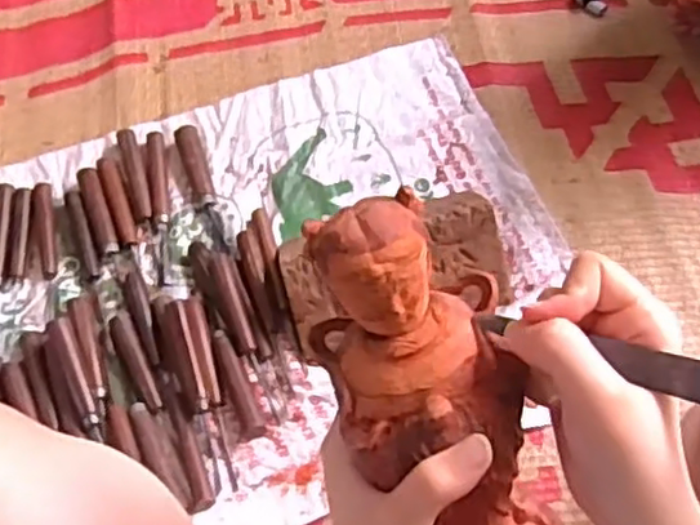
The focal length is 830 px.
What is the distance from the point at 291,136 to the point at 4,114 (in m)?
0.34

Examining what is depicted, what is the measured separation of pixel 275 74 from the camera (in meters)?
0.97

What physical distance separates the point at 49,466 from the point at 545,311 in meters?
0.24

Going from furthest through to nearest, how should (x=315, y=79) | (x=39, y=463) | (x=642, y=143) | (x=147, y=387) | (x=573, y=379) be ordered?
(x=315, y=79) > (x=642, y=143) > (x=147, y=387) > (x=39, y=463) > (x=573, y=379)

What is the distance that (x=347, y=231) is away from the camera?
0.32m

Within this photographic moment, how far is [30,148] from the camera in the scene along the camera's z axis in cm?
95.6

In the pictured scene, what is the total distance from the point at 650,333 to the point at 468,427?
8.2cm

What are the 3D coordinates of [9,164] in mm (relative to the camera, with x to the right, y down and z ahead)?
(-372, -110, 939)

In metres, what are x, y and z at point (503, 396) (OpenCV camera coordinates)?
(0.067, 0.057, 0.354)

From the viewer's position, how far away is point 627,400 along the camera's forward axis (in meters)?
0.31

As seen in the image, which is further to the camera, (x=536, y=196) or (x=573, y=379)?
(x=536, y=196)

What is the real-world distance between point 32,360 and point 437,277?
387 millimetres

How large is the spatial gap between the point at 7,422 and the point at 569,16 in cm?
79.7

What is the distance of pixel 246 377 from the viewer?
787mm

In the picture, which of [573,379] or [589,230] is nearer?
[573,379]

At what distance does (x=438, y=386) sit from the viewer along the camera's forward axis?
1.123ft

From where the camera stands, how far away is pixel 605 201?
2.767ft

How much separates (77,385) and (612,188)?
1.838 ft

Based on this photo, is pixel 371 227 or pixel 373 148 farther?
pixel 373 148

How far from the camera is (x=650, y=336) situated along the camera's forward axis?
1.068ft

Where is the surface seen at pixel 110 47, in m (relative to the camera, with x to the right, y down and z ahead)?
(-0.287, -0.262, 1.012)

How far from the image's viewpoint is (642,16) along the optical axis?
950 mm

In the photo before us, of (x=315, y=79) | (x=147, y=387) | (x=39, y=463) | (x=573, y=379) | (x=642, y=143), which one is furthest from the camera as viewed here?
(x=315, y=79)
